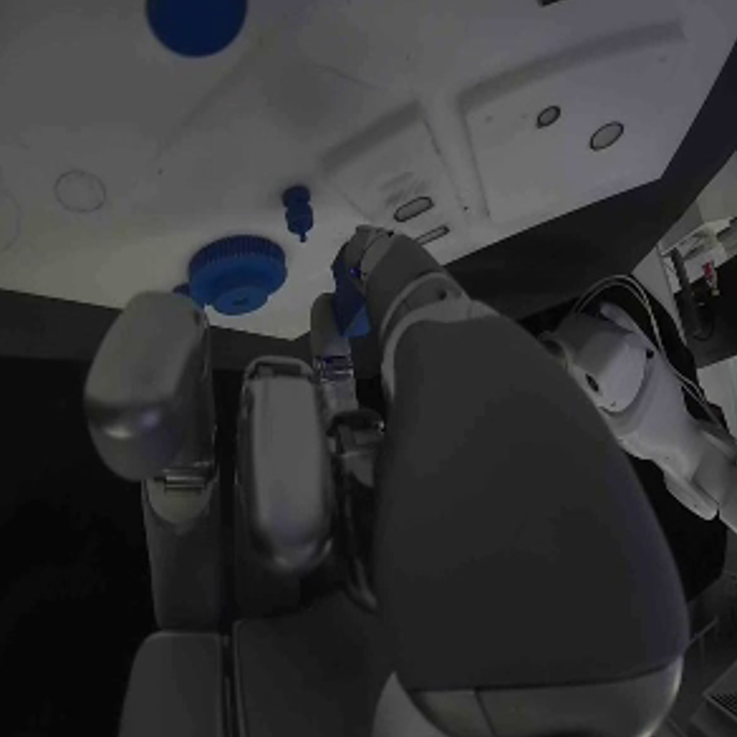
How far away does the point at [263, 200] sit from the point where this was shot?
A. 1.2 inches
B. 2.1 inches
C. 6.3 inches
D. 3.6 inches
C
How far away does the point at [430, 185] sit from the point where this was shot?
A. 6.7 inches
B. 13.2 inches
A
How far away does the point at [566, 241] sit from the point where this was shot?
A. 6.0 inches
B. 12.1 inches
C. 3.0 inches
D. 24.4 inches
B
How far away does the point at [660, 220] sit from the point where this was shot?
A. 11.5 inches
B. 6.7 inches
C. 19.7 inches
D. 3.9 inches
A
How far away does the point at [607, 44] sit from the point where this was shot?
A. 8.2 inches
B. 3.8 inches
B
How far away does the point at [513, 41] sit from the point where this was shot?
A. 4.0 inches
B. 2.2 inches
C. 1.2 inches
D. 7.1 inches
A
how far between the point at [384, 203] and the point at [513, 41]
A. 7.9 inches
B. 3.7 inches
B
